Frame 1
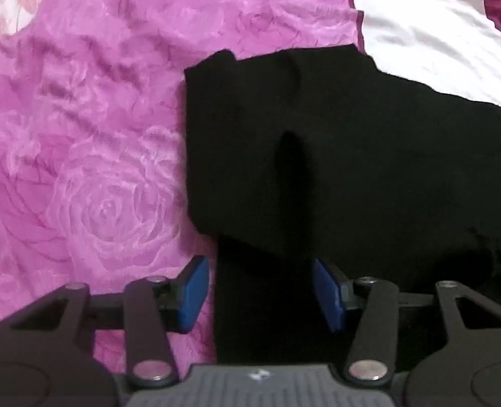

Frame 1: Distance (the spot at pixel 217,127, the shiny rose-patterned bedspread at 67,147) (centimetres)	10.9
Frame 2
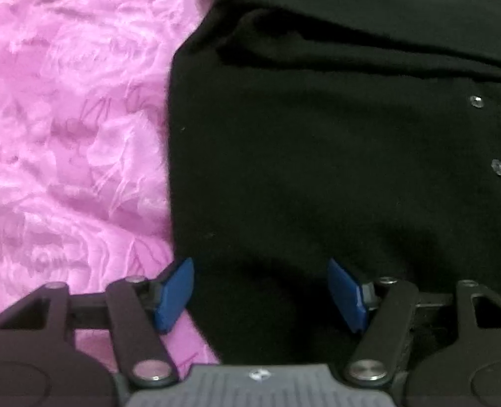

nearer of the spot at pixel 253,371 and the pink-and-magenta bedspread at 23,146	spot at pixel 253,371
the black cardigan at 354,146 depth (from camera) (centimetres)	20.9
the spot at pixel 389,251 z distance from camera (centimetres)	17.9
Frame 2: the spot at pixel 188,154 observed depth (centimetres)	19.7
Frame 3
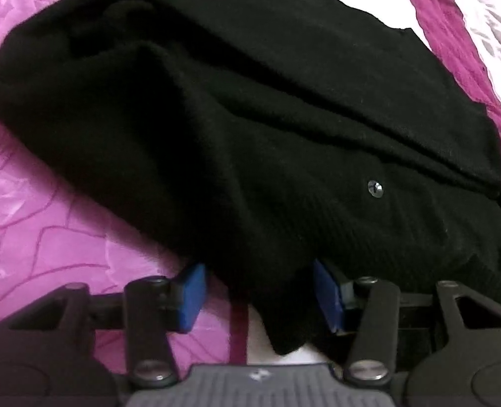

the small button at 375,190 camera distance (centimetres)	21.9
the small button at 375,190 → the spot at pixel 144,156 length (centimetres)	14.0
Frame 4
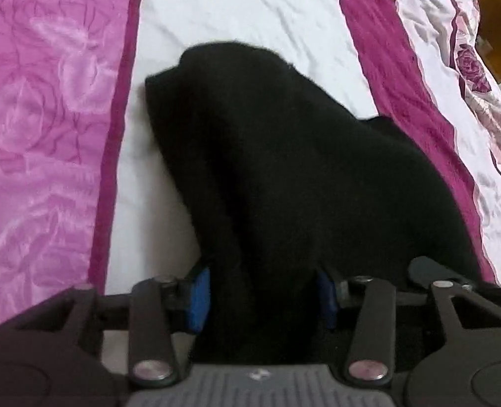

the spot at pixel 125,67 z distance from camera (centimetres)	20.5
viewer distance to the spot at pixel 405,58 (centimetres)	48.7
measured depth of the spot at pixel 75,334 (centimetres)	7.2
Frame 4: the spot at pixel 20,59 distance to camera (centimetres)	16.2
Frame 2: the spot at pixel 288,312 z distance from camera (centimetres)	16.2
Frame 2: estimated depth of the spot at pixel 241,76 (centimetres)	22.9
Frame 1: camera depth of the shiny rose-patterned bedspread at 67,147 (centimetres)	23.7
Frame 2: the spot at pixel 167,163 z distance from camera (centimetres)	19.8
